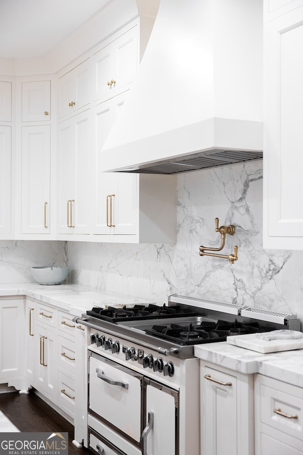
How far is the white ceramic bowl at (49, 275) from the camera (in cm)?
460.2
